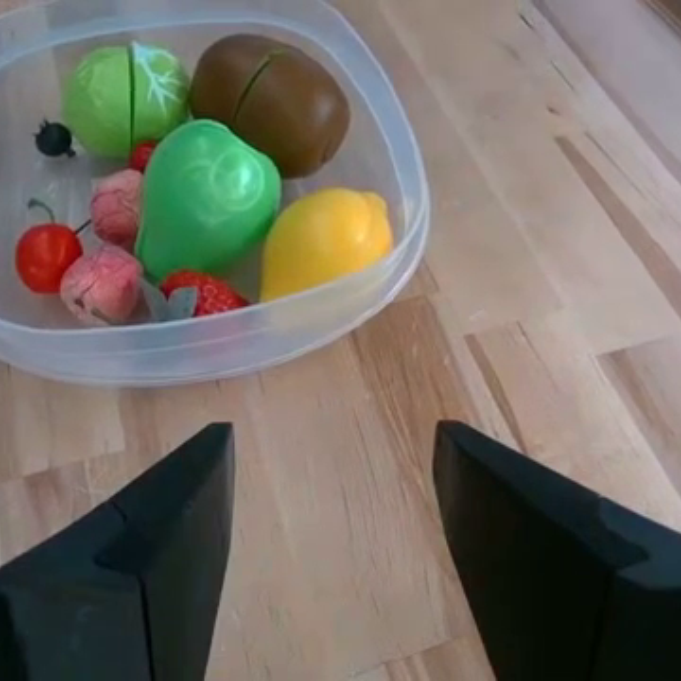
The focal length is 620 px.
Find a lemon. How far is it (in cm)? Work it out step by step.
Location: (326, 239)
Opposite edges: (261, 255), (388, 217)
Span in the image = √((388 − 261)² + (255 − 217)²) = 133 px
True span ≈ 4.8 cm
Depth = focal length × true span / span in the image = 620 × 4.8 / 133 = 22.4 cm
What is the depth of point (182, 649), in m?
0.07
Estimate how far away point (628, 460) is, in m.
0.22
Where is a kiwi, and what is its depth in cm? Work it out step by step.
Location: (273, 99)
Opposite edges: (203, 53), (341, 145)
Span in the image = √((341 − 203)² + (145 − 53)²) = 166 px
True span ≈ 6.5 cm
Depth = focal length × true span / span in the image = 620 × 6.5 / 166 = 24.3 cm
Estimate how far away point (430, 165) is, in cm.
28.4
